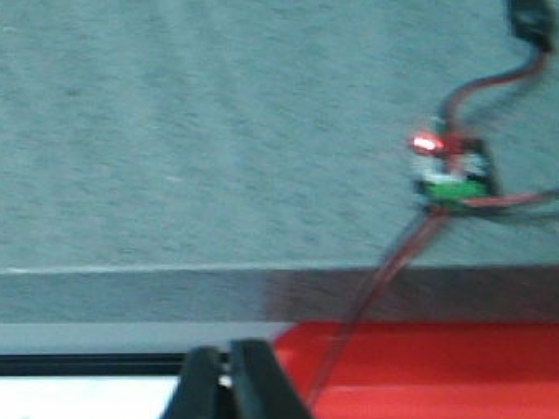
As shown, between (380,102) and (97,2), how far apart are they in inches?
9.42

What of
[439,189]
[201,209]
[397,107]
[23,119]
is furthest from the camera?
[23,119]

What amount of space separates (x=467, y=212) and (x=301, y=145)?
95 mm

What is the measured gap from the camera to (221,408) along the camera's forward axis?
95 millimetres

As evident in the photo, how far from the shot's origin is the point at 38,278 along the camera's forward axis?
37.8 cm

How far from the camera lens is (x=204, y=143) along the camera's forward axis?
1.404 ft

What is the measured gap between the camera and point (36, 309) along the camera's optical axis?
1.297 ft

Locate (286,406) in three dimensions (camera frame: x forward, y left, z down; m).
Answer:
(0.093, -0.001, 0.022)

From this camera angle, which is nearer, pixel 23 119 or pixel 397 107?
pixel 397 107

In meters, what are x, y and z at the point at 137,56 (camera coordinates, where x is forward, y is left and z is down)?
(0.502, 0.089, -0.096)

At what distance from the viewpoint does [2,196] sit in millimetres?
420

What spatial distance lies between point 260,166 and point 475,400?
0.501 ft

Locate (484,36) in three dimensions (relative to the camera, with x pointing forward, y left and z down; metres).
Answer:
(0.462, -0.114, -0.097)

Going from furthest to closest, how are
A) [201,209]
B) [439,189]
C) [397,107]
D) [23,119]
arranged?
[23,119] > [397,107] > [201,209] > [439,189]

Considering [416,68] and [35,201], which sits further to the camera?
[416,68]

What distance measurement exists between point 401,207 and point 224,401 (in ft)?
0.936

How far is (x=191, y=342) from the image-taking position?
0.434 meters

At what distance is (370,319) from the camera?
375 mm

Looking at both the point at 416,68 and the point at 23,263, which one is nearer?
the point at 23,263

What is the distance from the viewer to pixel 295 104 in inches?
17.40

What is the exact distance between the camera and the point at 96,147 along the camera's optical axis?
440 millimetres

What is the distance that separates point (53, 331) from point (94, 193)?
0.266 feet

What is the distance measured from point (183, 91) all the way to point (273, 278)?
0.501 ft
